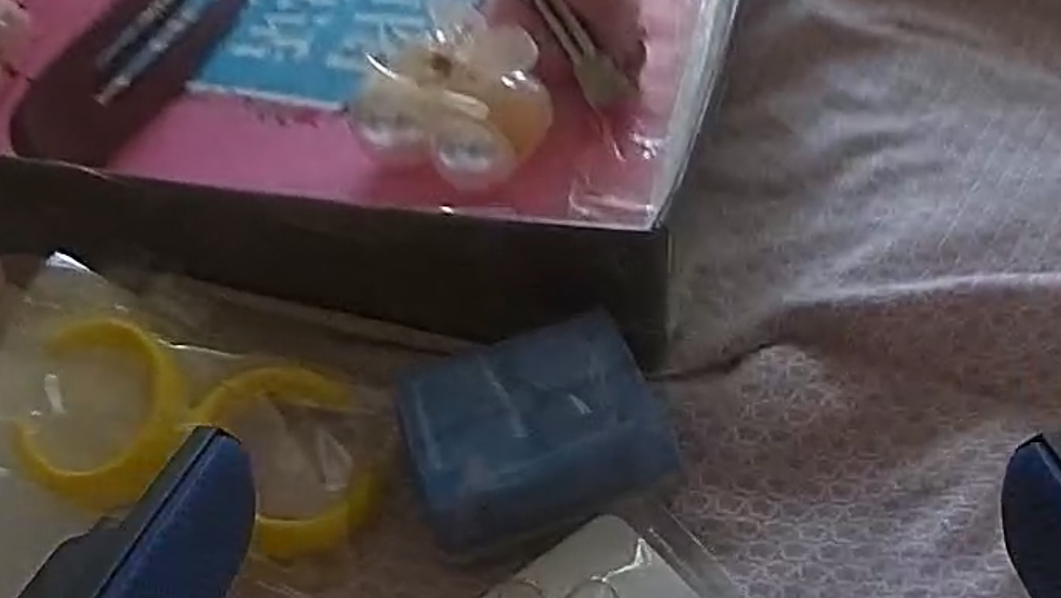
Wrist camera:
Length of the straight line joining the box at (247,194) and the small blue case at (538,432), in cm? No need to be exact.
Around 7 centimeters, point to point.
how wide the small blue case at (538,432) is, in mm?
I'd say 41 millimeters.
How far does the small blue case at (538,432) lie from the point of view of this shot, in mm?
Roughly 149 millimeters.
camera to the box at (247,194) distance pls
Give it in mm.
Its depth is about 169 millimeters.
